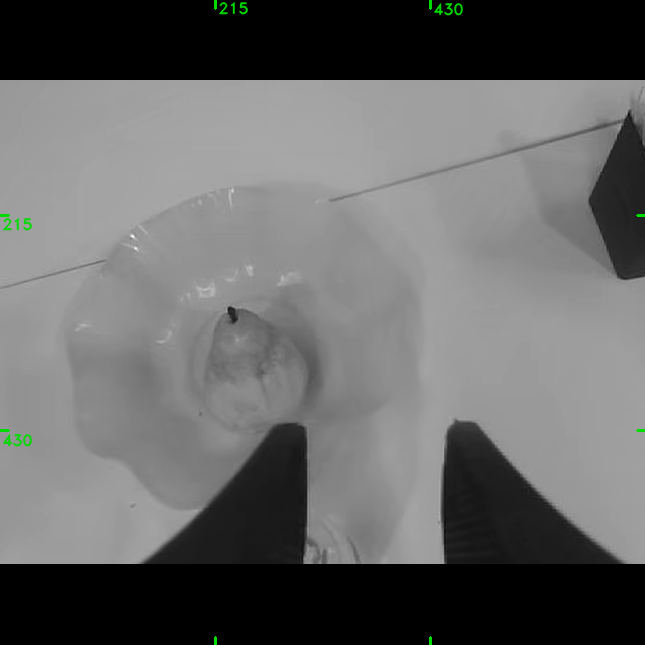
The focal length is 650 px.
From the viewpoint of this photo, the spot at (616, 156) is 41.7 centimeters away.
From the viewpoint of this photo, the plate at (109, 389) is 43.4 centimeters away.
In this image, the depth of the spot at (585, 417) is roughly 42.3 centimeters.
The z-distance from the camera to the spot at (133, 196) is 53.9 centimeters.
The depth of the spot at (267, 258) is 47.8 centimeters.
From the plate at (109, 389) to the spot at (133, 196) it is 17.9 centimeters.
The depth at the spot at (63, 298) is 50.8 centimeters.
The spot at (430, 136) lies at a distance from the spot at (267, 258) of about 17.3 centimeters.
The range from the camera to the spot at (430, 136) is 52.6 centimeters.
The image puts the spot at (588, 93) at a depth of 52.3 centimeters.
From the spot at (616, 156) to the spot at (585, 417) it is 17.3 centimeters.
